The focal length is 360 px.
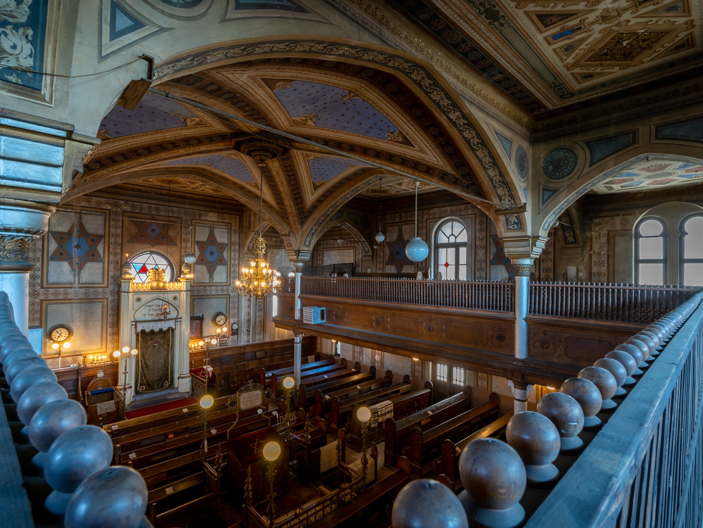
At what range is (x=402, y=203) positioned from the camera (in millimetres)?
14096

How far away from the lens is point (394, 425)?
320 inches

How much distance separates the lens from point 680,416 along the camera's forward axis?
5.00ft

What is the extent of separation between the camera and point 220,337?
1451cm

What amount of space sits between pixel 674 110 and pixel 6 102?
7.99 m

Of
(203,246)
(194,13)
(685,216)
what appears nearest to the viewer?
(194,13)

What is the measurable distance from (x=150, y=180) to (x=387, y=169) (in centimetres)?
968

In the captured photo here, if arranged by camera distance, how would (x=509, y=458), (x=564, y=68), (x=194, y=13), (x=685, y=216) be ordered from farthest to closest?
(x=685, y=216) > (x=564, y=68) > (x=194, y=13) > (x=509, y=458)

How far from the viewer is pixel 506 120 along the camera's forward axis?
6.48 m

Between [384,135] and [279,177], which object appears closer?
[384,135]

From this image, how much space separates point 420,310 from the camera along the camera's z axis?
337 inches

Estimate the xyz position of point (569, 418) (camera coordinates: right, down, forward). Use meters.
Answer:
(0.52, 0.37, 0.89)

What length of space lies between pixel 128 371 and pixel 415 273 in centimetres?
1024

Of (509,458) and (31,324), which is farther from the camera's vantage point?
(31,324)

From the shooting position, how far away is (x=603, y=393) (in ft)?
3.64

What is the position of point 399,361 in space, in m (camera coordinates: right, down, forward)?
(1.76, 3.60, 13.44)

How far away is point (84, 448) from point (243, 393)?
8.17m

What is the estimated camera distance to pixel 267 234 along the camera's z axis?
16.3 meters

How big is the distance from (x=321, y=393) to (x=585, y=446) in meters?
10.0

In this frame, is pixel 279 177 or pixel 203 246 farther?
pixel 203 246

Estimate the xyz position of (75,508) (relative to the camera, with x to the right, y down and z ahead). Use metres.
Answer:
(-0.37, 0.33, 0.48)

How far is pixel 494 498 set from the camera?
24.8 inches

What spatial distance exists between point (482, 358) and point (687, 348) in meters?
6.14
